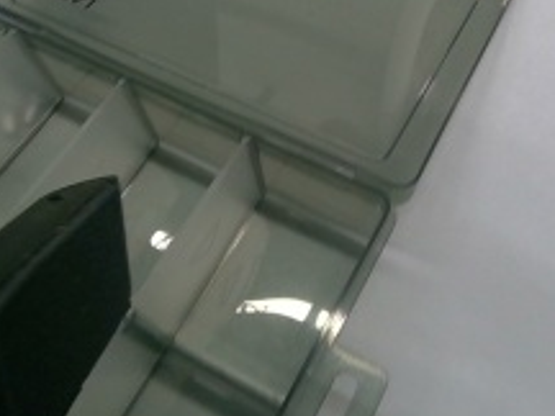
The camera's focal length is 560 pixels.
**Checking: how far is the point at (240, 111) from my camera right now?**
Around 22.6 centimetres.

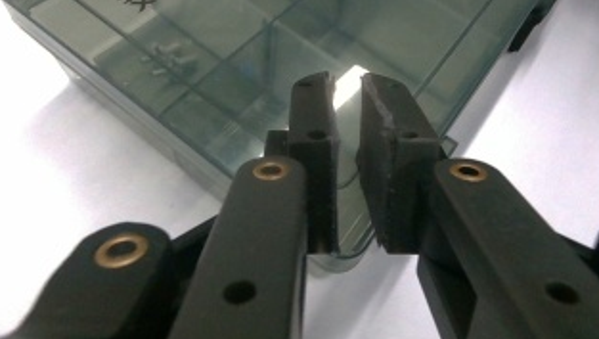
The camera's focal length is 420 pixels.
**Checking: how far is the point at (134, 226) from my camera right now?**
Around 7.0 centimetres.

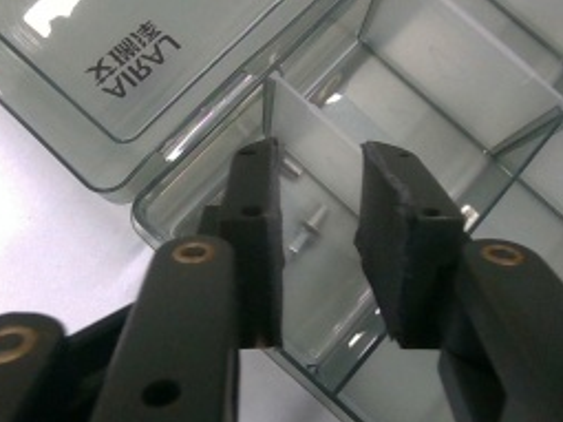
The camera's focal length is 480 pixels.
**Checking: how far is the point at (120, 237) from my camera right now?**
Around 15.1 centimetres.

